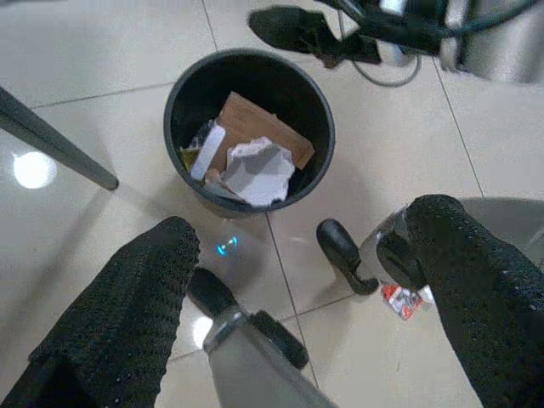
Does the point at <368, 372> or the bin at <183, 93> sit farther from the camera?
The point at <368, 372>.

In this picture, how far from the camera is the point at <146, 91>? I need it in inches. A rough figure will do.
Approximately 28 inches.

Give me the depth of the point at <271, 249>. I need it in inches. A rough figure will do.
Approximately 28 inches.

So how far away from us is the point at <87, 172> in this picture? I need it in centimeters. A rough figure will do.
Approximately 53 centimeters.

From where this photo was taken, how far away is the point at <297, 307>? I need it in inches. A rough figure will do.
Approximately 28 inches.

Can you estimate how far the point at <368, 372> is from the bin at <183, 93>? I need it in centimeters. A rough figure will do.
Approximately 65 centimeters.

